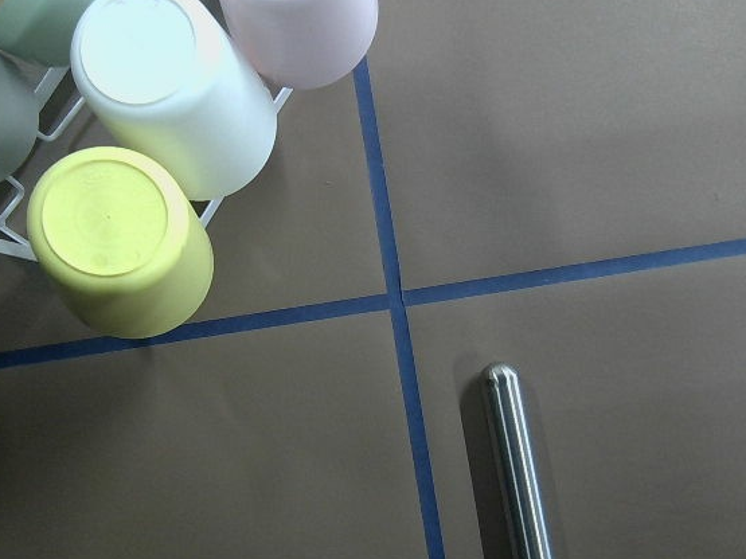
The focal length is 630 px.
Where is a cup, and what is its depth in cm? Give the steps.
Location: (120, 239)
Opposite edges: (55, 285), (186, 198)
Span in the image = sqrt((186 - 55)**2 + (285 - 198)**2) = 157 px
True span ~ 5.7 cm
Distance from the camera = focal length * true span / span in the image = 630 * 5.7 / 157 = 22.9 cm
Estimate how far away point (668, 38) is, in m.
0.389
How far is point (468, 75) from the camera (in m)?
0.388
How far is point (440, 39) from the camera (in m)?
0.390
